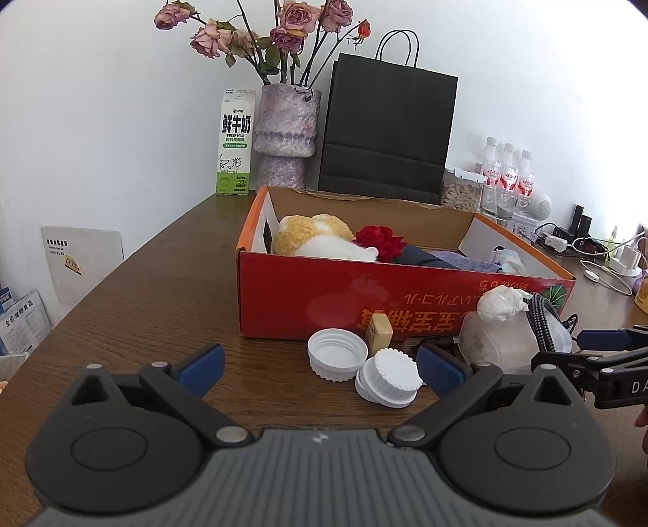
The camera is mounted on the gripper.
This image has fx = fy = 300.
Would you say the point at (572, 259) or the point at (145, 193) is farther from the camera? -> The point at (145, 193) sits farther back.
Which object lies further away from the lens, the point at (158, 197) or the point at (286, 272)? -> The point at (158, 197), by depth.
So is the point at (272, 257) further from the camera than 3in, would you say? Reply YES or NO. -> YES.
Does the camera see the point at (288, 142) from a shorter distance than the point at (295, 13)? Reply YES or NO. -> NO.
